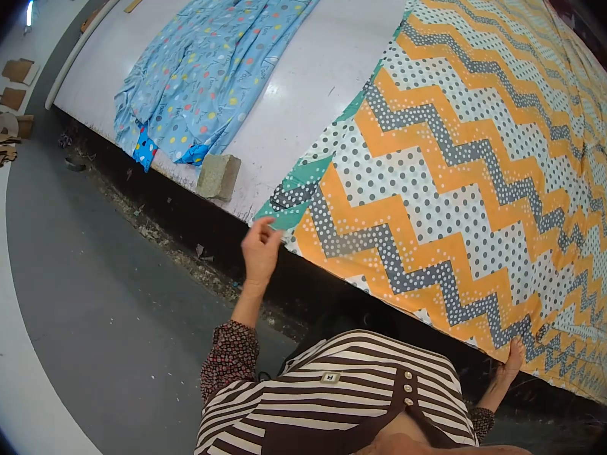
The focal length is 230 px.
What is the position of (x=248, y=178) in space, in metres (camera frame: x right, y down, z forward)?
(-0.129, -0.115, 0.526)

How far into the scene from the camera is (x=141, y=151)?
0.61 metres

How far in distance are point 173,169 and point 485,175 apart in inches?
30.96

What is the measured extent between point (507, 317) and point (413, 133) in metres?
0.48

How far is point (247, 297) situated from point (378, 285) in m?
0.25

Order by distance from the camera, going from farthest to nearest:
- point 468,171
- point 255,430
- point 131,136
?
point 131,136 → point 468,171 → point 255,430

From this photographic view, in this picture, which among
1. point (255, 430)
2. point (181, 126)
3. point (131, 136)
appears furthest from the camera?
point (131, 136)

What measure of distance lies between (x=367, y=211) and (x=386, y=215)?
4.0 cm

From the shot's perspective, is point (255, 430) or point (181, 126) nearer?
point (255, 430)

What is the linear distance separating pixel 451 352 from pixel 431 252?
1168mm

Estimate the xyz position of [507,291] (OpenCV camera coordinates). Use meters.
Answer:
(0.469, 0.140, 0.366)

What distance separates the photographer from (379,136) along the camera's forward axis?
1.427ft

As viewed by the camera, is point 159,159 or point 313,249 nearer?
point 313,249

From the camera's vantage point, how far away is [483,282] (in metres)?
0.38

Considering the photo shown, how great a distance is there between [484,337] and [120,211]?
233.3 cm

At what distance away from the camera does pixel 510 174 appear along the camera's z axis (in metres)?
0.36

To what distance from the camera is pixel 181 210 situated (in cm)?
146.4

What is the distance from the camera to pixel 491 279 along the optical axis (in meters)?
0.38

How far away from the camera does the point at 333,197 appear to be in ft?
1.50

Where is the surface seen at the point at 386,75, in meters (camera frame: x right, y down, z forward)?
(0.191, -0.353, 0.428)

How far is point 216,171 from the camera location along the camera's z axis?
0.49 metres

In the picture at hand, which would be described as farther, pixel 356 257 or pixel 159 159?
pixel 159 159

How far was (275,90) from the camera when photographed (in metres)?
0.51
